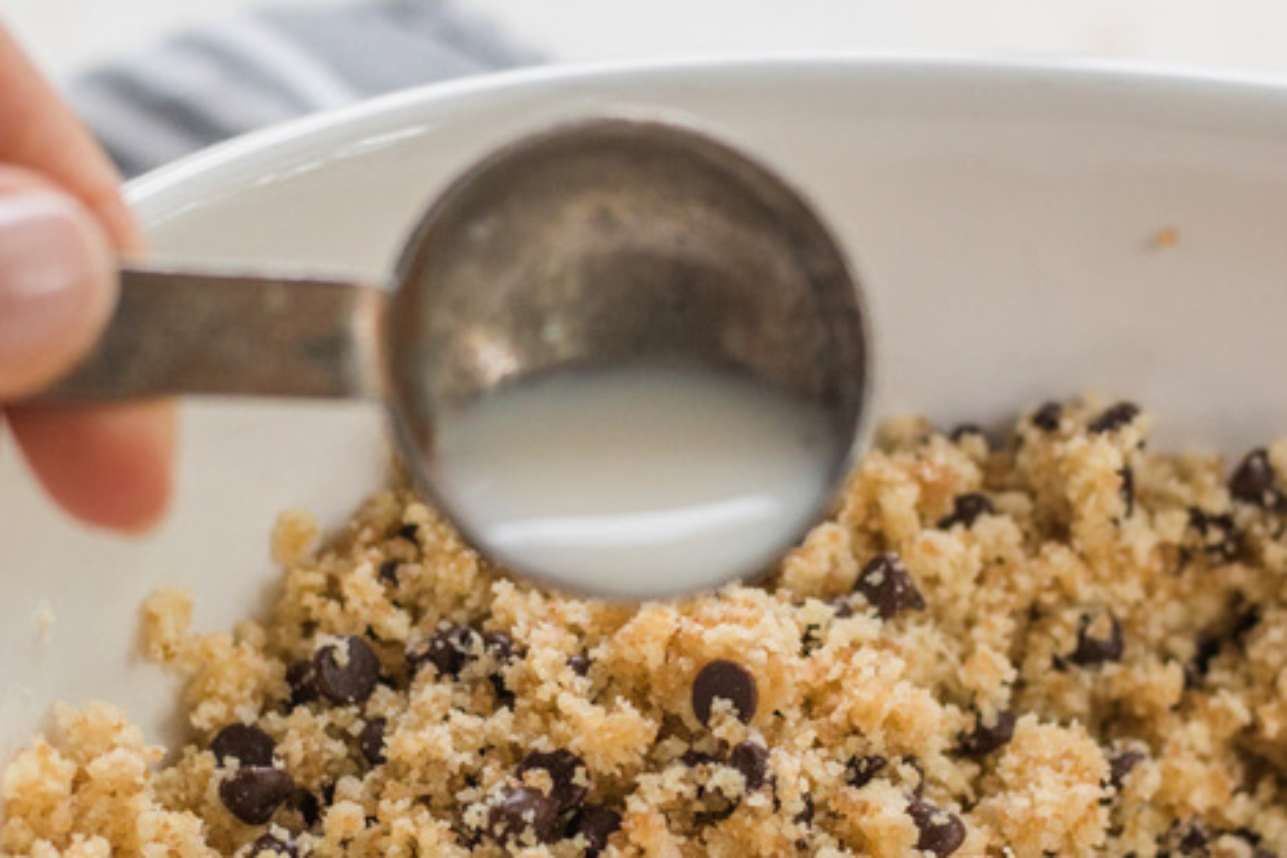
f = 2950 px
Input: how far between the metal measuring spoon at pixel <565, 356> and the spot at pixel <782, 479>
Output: About 0.021 meters apart.
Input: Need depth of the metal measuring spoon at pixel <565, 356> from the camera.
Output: It's 0.245 meters away.
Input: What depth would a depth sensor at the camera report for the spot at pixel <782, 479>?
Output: Somewhere near 0.246 meters.
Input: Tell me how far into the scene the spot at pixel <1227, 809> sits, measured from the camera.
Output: The depth is 0.290 meters.
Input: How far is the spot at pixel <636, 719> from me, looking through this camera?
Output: Roughly 0.268 meters from the viewpoint.
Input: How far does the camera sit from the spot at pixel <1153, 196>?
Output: Its depth is about 0.301 meters.
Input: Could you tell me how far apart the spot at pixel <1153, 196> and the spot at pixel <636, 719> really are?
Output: About 0.081 meters, straight-line.
